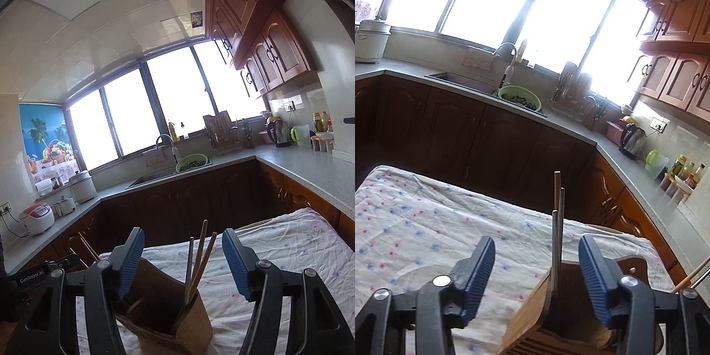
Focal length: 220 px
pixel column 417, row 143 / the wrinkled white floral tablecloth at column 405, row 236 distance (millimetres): 1129
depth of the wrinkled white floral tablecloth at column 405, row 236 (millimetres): 293
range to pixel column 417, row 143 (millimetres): 1238
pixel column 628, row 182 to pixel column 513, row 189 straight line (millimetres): 779
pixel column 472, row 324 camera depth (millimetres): 225
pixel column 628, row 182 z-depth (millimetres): 910
